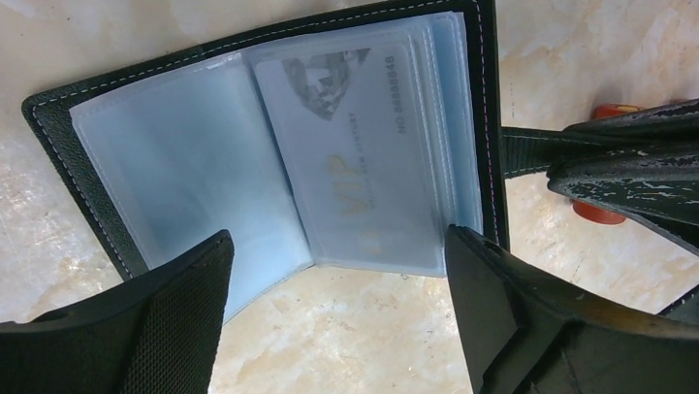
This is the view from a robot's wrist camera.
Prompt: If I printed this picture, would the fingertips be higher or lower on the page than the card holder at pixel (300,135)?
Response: lower

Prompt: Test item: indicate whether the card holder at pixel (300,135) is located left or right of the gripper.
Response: left

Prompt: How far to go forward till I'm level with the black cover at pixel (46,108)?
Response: 2.0 cm

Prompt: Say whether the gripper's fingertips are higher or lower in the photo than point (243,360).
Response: higher

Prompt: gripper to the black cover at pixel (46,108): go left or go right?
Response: left

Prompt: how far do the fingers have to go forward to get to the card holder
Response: 2.6 cm

